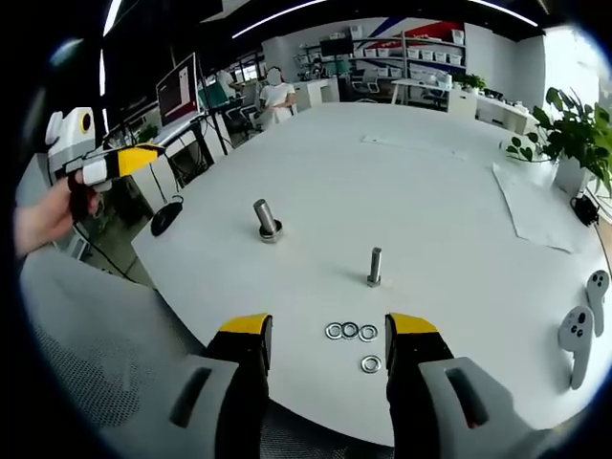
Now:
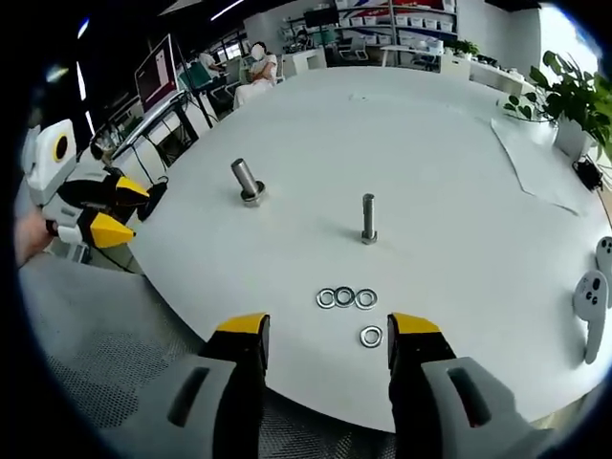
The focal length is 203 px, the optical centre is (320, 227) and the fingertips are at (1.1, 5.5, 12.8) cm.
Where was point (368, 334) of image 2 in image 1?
[368, 362]
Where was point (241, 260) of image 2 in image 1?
[257, 291]
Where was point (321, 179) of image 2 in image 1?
[333, 223]
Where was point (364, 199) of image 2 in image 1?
[373, 252]
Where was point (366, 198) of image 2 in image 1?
[375, 251]
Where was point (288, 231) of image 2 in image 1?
[302, 270]
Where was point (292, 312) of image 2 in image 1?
[302, 340]
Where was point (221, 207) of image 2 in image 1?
[238, 239]
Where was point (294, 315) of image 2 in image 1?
[304, 343]
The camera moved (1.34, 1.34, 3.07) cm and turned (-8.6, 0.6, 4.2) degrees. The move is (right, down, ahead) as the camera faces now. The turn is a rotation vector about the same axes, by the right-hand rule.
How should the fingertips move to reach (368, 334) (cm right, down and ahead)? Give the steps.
Match in image 1: (368, 362)
Lens distortion: too large to triangulate
Depth by eye ≈ 14.9 cm
Right of the camera ≈ 4.0 cm
Down from the camera ≈ 8.9 cm
From the fingertips = (right, down, depth) − fingertips = (4.0, 8.9, 14.9) − (1.1, 5.5, 12.8) = (2.9, 3.4, 2.1) cm
Between the fingers? no
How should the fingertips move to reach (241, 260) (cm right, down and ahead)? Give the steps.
Match in image 1: (257, 291)
Lens distortion: small
With the camera's turn undone = (257, 291) rotated by (8.6, -0.6, -4.2) degrees = (261, 263)
Shift in x = 261 − 241 = 20 px
Pixels from centre = 261 − 320 = -59 px
Depth = (focal length × move right − pixels from centre × move ahead) / shift = (203 × 1.34 − (-59) × 3.07) / 20 = (272.02 − (-181.13)) / 20 = 453.15 / 20 = 22.7 cm
Right of the camera ≈ -9.5 cm
Down from the camera ≈ 3.9 cm
From the fingertips = (right, down, depth) − fingertips = (-9.5, 3.9, 22.7) − (1.1, 5.5, 12.8) = (-10.6, -1.6, 9.9) cm
Between the fingers? no
